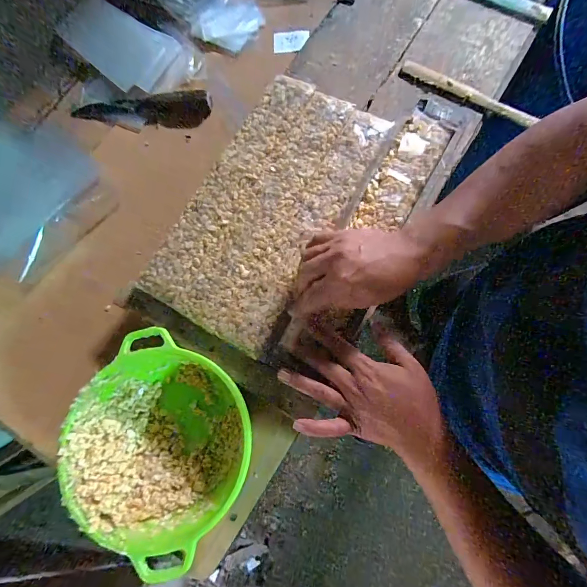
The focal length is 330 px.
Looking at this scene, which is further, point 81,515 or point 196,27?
point 196,27

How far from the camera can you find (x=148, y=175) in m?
0.554

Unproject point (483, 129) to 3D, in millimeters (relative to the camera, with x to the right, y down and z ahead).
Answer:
(284, -245, 499)

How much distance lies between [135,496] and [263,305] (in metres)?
0.270

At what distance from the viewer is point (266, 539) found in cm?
118.2

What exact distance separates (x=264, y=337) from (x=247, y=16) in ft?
1.983

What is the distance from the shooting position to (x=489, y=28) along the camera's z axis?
1.770 feet

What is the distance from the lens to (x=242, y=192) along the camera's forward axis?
453mm

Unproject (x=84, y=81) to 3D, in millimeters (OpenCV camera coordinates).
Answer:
(-370, -374, 592)

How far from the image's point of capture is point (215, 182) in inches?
17.92

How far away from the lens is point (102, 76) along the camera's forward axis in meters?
0.592

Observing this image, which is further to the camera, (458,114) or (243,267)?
(458,114)

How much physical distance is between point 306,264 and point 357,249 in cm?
5.5

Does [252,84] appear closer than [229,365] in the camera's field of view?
No

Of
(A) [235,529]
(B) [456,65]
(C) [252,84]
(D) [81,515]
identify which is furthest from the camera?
(C) [252,84]

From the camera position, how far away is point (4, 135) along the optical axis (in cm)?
57.5

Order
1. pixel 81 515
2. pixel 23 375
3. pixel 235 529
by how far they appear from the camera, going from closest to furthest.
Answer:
1. pixel 81 515
2. pixel 235 529
3. pixel 23 375

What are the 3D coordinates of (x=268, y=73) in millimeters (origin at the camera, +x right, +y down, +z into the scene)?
(-44, -396, 603)

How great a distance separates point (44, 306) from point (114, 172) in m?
0.241

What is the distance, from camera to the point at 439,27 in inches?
21.61

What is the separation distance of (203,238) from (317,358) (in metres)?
0.215

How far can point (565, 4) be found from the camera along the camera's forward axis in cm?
69.9

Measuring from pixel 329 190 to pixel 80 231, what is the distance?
406 mm
